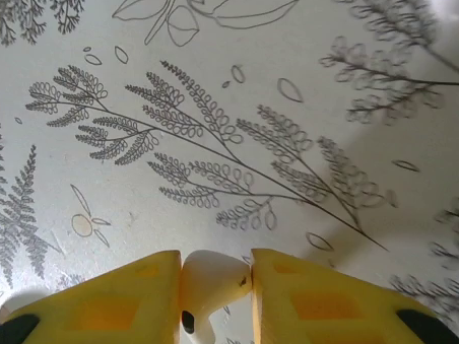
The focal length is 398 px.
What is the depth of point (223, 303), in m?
0.090
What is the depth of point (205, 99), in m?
0.101
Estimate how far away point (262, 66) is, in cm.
9.3
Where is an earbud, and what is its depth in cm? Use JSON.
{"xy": [210, 279], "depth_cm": 9.0}
